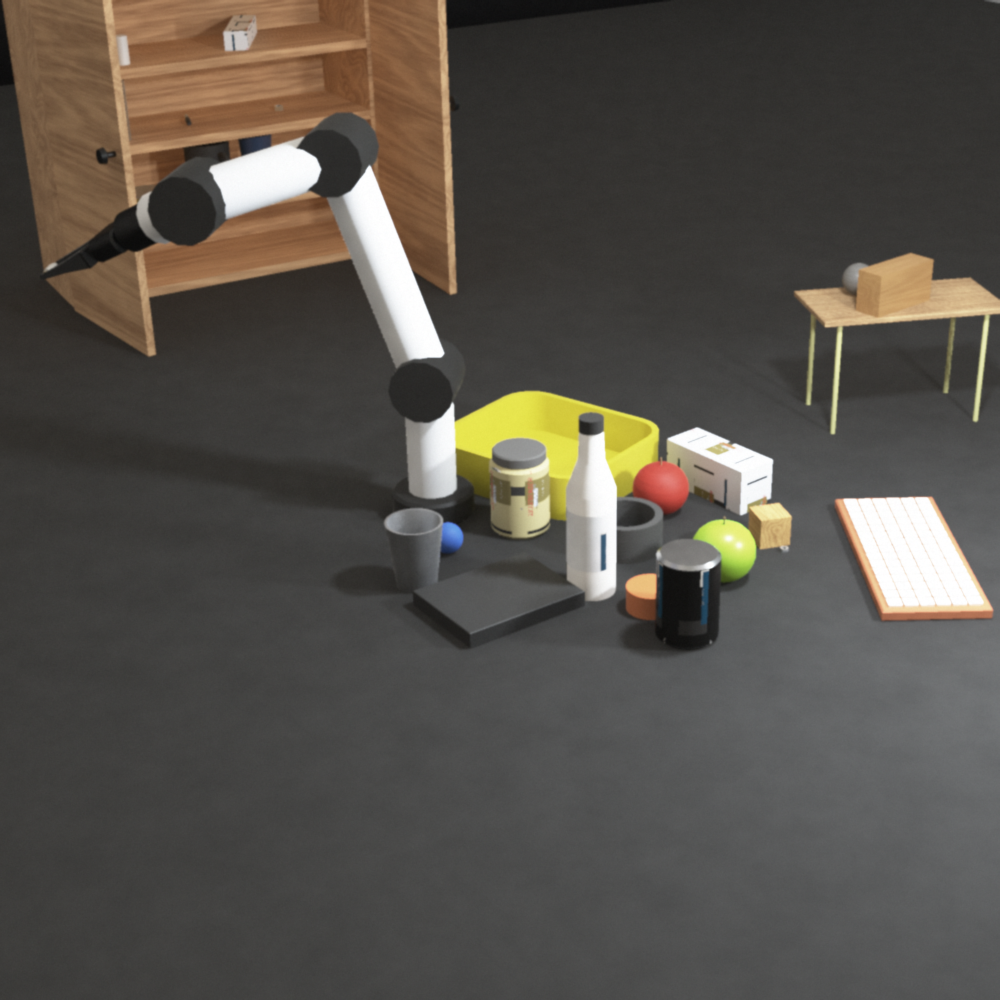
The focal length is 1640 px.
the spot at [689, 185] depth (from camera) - 3.65 m
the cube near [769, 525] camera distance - 2.09 m
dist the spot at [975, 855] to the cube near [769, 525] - 0.63 m
